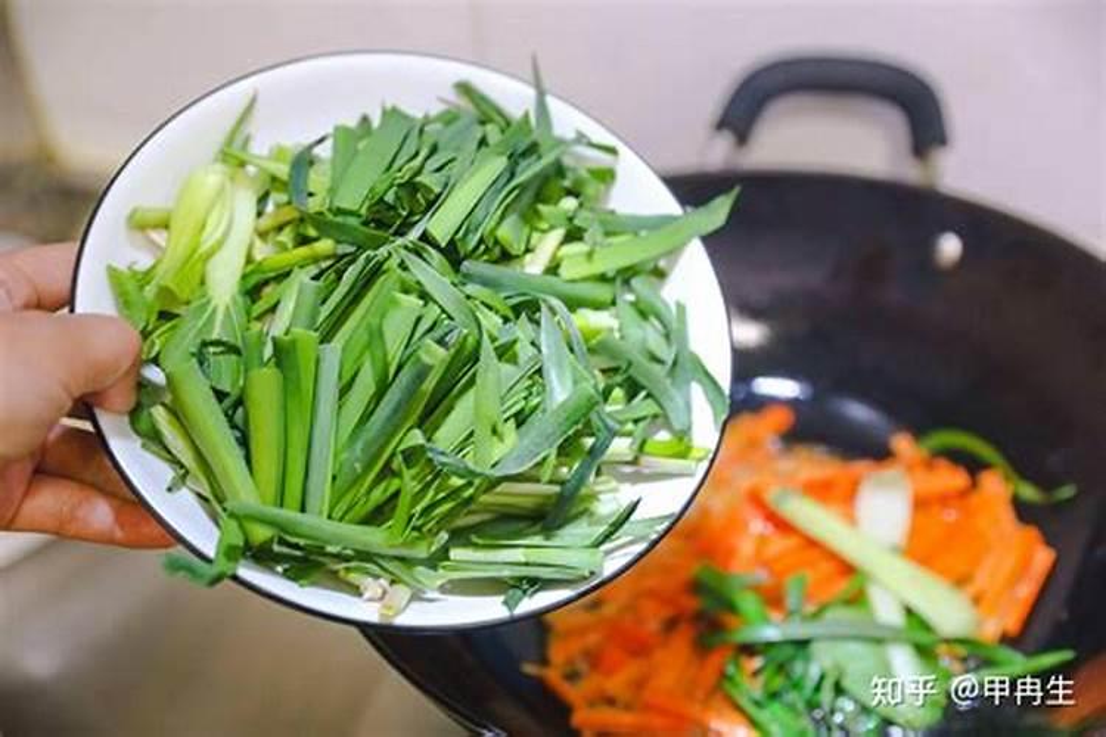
Can you tell whether the white plate is broader than 21 inches? (yes/no) -> No
The stir-fried carrot strip @ (1004, 582) and the white plate: which of them is farther from the lens? -> It would be the stir-fried carrot strip.
The wok handle length? (in inches) -> 3.6 inches end to end.
What depth does the camera see the wok handle at? (in inches) -> The camera is 37.6 inches from the wok handle.
